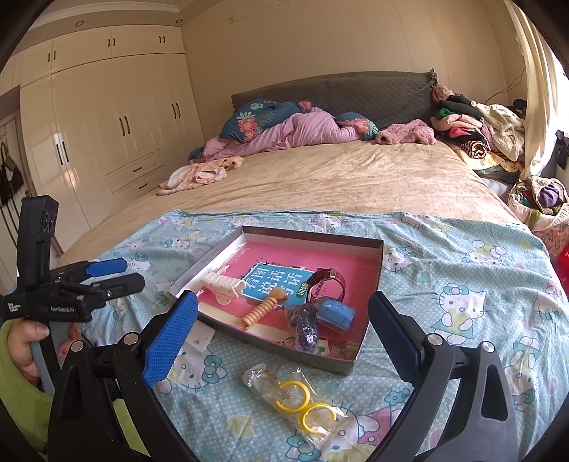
### Which of the shallow grey box near (347, 364) and the point at (374, 256) is at the greater distance from the camera?
A: the point at (374, 256) B: the shallow grey box near (347, 364)
A

### Figure out whether the blue clip near (336, 315) or the white hair clip near (222, 286) is nearer the camera.
A: the white hair clip B: the blue clip
B

### Compared with the point at (203, 165), is the point at (222, 288) farther from the camera?
A: No B: Yes
A

### Depth of the point at (192, 219) from the viewer?
A: 35 cm B: 67 cm
B

### What depth does the camera see the point at (434, 280) at?
A: 7 cm B: 28 cm C: 14 cm
B

### Tell me how far it is between the shallow grey box near (347, 364) and the blue clip near (336, 315).
A: 14 cm B: 1 cm C: 3 cm D: 6 cm
D

### Give the depth of the point at (385, 240) relative to the camera.
A: 86 cm B: 40 cm
B

### Tell me how far into the scene the point at (142, 348) sits, measured from the camera.
A: 6 cm B: 24 cm C: 10 cm D: 15 cm
A

